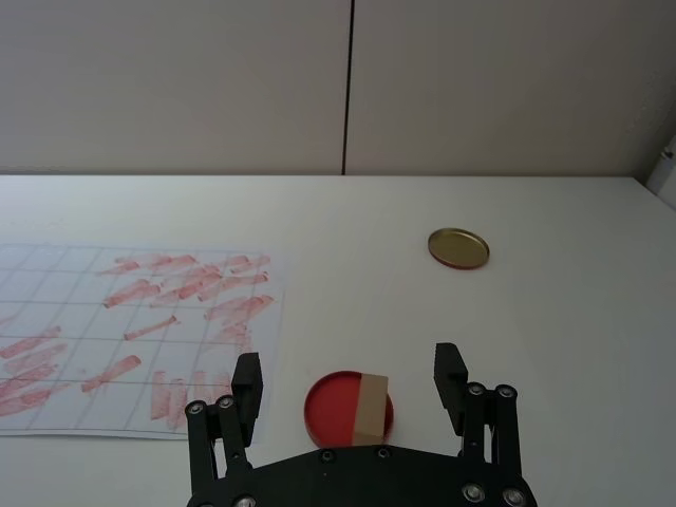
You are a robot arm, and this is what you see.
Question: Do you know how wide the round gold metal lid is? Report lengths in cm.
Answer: 6.8 centimeters

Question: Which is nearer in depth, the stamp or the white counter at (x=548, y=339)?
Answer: The stamp

